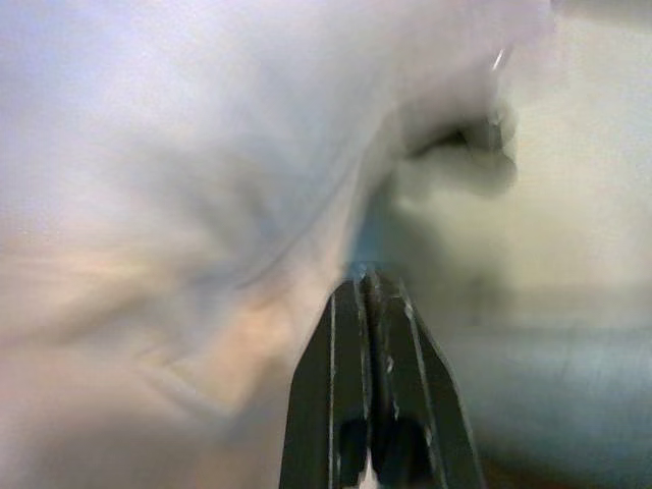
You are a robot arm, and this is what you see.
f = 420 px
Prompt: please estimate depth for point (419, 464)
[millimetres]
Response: Around 66 millimetres.

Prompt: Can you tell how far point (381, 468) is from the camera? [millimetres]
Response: Its depth is about 70 millimetres.

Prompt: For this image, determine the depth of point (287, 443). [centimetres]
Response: 6.6 centimetres, roughly.

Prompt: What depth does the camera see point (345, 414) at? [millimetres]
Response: Close to 67 millimetres.

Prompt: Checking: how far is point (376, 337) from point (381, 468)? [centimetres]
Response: Somewhere around 2.2 centimetres.

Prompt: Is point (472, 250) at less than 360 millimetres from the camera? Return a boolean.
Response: false

